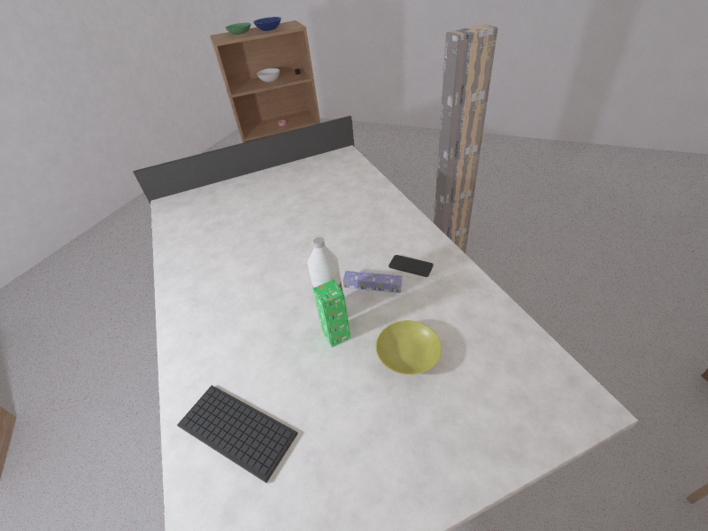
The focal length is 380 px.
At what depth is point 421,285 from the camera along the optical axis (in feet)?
4.331

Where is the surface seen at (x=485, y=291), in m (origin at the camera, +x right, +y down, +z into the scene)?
(0.438, 0.087, 1.273)

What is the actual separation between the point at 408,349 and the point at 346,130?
1.401 m

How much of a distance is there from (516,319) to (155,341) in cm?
212.8

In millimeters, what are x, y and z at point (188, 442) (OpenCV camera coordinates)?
(-428, 455, 986)

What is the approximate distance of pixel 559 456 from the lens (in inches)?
34.78

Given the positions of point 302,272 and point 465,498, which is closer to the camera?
point 465,498

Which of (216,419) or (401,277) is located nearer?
(216,419)

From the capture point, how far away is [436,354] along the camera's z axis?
42.58 inches

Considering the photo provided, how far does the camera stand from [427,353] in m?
1.110

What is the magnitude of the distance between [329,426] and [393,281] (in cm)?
50.9

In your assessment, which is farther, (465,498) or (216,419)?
(216,419)

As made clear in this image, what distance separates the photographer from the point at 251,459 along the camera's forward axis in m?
0.922

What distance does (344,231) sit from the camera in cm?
158.4

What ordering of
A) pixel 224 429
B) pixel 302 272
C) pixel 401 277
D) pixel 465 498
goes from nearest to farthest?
pixel 465 498
pixel 224 429
pixel 401 277
pixel 302 272

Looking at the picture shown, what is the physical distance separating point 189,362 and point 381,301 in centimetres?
63.1

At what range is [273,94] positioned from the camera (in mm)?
2577

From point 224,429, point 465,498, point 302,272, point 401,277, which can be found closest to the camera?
point 465,498

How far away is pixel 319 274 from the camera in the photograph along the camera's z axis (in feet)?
3.547

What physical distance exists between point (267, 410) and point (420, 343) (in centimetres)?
47.2

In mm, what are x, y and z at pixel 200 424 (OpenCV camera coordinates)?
(-402, 416, 1000)

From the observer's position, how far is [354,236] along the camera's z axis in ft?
5.093

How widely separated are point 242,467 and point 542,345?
0.868 m
